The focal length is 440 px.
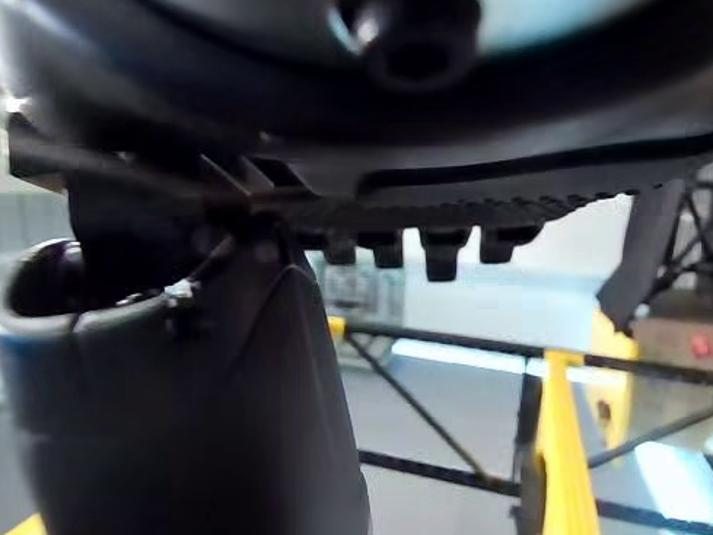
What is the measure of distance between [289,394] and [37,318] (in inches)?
1.54

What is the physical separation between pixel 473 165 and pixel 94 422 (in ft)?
0.213

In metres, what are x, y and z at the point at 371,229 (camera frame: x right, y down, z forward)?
(0.003, -0.007, 0.080)

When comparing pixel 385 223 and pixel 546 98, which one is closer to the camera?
pixel 546 98

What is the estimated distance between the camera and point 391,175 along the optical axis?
6.4 cm

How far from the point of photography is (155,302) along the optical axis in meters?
0.063

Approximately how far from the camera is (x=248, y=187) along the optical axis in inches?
2.64

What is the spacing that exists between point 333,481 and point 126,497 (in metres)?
0.033

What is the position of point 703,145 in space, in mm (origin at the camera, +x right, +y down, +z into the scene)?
(48, -17, 61)

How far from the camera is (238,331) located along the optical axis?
69 mm

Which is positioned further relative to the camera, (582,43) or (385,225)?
(385,225)

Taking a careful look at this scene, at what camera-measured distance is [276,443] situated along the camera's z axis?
0.072 metres

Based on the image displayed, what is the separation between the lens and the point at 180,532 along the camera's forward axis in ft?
0.236

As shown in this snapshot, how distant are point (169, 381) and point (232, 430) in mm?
13

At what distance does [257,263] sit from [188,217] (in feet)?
0.039

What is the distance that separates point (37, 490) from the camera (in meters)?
0.067

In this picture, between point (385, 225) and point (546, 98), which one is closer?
point (546, 98)

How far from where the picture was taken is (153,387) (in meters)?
0.063

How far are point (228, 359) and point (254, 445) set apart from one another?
0.015 metres

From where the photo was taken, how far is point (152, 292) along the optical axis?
0.221 ft

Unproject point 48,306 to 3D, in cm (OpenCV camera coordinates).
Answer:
(-4.9, 0.6, 7.1)
